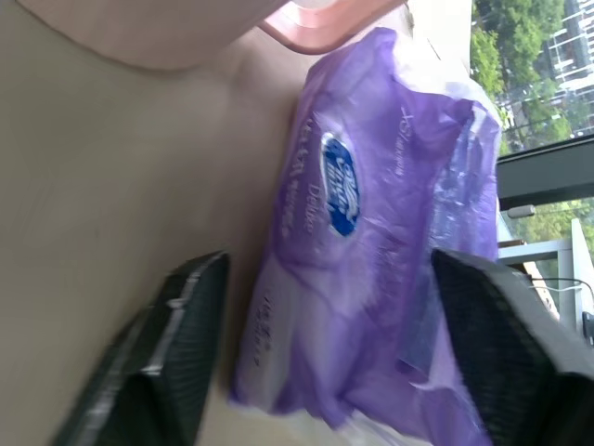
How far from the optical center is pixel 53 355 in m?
0.076

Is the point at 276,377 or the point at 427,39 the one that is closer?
the point at 276,377

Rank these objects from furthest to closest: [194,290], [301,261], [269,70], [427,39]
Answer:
[427,39]
[269,70]
[301,261]
[194,290]

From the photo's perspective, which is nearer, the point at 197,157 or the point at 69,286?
the point at 69,286

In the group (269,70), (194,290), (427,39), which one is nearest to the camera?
(194,290)

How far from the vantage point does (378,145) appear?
0.396 ft

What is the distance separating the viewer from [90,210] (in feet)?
0.284

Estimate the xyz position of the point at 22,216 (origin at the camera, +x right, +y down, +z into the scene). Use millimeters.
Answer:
(-57, -1, 77)

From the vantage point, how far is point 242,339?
0.338 feet

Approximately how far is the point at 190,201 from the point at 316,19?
8.9 cm

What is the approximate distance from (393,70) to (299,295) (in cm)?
8.6

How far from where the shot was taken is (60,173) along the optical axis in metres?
0.083

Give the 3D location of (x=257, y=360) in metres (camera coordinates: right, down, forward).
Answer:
(-0.009, 0.037, 0.097)

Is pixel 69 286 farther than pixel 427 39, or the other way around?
pixel 427 39

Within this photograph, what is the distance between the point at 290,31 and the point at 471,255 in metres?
0.104

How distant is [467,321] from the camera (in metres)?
0.084

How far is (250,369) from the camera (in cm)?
9.8

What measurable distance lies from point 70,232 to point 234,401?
0.061m

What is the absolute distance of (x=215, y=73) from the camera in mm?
122

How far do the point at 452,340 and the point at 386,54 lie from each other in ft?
0.315

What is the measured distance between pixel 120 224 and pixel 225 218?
33 millimetres

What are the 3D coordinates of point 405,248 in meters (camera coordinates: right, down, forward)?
(0.034, 0.008, 0.110)

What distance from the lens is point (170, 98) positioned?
107mm
